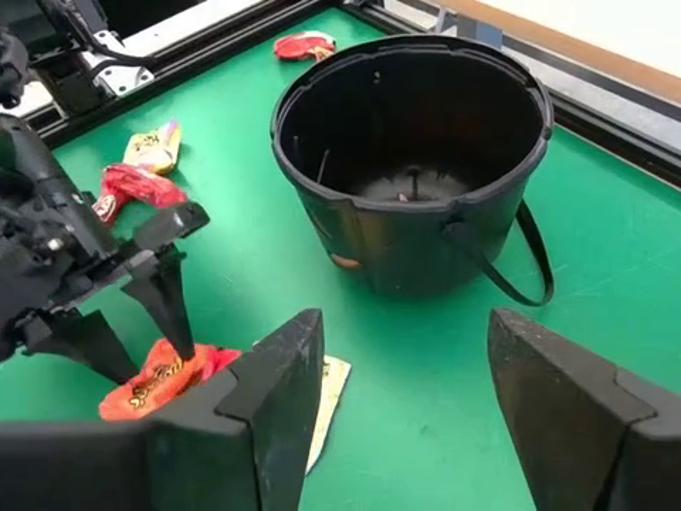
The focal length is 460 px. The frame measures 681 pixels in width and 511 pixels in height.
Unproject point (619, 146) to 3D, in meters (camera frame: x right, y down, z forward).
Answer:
(0.259, -0.101, 0.411)

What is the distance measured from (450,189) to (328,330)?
0.164 metres

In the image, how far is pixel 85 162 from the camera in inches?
21.26

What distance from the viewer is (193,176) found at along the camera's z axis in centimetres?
49.4

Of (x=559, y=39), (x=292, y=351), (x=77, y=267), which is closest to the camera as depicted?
(x=292, y=351)

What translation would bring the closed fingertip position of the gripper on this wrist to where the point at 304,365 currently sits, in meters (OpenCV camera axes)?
(-0.023, 0.002, -0.024)

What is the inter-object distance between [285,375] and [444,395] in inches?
10.41

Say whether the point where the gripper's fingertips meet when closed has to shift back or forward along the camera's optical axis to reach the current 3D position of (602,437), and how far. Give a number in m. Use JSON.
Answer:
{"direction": "back", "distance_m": 0.047}

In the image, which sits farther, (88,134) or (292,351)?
(88,134)

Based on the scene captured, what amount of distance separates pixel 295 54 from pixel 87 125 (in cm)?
27.0

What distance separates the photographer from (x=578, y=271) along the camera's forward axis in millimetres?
351

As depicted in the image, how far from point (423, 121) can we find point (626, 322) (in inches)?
8.67

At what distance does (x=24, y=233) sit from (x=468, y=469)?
298 millimetres

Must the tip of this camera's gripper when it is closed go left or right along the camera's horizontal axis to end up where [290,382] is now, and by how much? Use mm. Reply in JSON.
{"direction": "left", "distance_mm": 24}

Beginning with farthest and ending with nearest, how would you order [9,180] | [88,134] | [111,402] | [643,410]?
[88,134] → [111,402] → [9,180] → [643,410]

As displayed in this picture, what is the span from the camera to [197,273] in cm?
41.5

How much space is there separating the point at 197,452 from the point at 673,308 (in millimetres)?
376

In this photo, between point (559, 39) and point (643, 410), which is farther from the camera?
point (559, 39)

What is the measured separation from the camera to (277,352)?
8.1 cm

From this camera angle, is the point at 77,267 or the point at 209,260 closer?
the point at 77,267

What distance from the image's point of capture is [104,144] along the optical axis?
556 mm

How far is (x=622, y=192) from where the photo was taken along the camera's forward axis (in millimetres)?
388

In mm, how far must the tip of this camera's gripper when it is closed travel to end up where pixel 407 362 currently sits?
234

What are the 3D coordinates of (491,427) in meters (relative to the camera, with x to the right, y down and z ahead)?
(0.099, 0.113, 0.296)

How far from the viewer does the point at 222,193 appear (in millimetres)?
470

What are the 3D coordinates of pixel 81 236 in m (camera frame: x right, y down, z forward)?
(-0.158, -0.012, 0.289)

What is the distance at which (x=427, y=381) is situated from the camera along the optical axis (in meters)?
0.322
